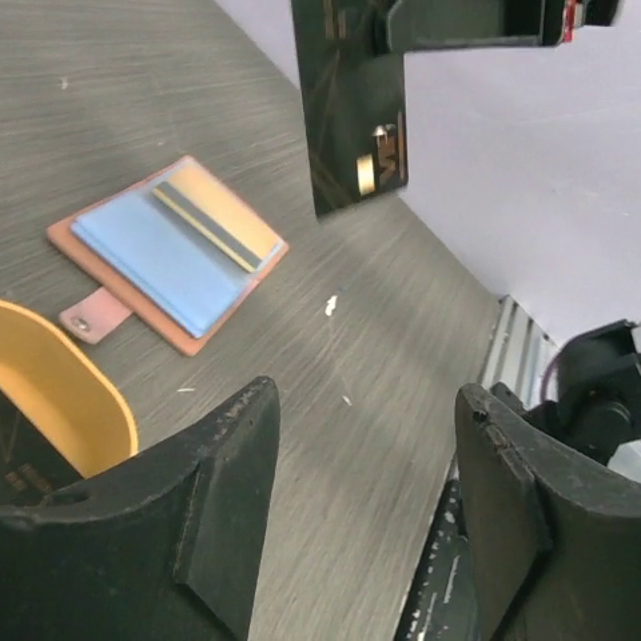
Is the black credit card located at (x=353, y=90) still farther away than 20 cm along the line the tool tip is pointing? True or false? False
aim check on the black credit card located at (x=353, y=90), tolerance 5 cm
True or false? True
